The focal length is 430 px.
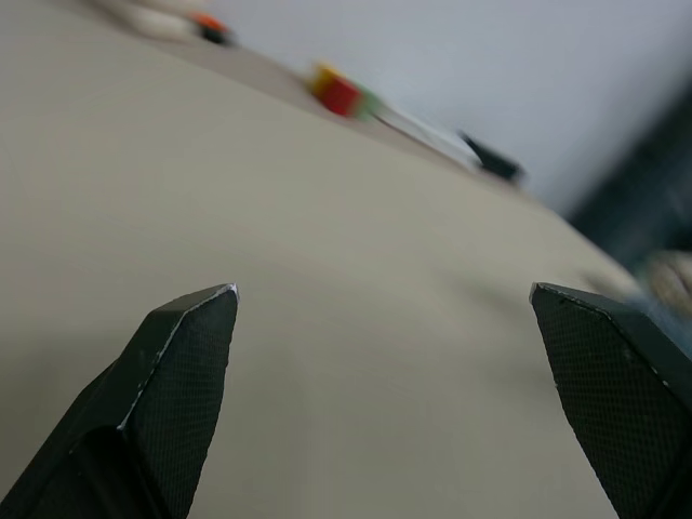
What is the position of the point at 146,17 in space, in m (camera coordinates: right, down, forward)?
(-0.203, -0.248, 0.430)

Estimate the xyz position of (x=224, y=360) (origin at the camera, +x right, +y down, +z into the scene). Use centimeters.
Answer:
(-2.6, 2.2, 9.2)

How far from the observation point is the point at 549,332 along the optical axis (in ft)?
0.31

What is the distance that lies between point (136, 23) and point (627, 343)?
496 millimetres

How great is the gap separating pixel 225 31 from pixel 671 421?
648 mm

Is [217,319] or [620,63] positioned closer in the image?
[217,319]

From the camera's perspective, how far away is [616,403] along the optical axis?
70mm

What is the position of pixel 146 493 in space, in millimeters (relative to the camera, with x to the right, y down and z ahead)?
(-28, 33, 60)

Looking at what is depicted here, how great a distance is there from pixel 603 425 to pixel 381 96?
0.74 meters

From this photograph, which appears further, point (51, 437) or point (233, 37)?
point (233, 37)

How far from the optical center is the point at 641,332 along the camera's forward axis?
6.9 centimetres

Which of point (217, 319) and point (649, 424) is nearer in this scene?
point (649, 424)

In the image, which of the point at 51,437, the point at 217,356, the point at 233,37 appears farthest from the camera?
the point at 233,37

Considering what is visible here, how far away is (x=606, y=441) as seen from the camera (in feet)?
0.24

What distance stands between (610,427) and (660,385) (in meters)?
0.01

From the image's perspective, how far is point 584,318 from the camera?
8.0cm

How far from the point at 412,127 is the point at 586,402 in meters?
0.77

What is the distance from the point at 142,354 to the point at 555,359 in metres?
0.08

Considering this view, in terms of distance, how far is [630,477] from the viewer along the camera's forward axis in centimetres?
6.6

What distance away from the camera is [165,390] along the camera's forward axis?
0.212 feet

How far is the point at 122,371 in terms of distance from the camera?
0.06 m

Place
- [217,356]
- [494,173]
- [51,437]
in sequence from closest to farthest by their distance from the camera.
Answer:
[51,437], [217,356], [494,173]

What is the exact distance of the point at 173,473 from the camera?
6.6 centimetres
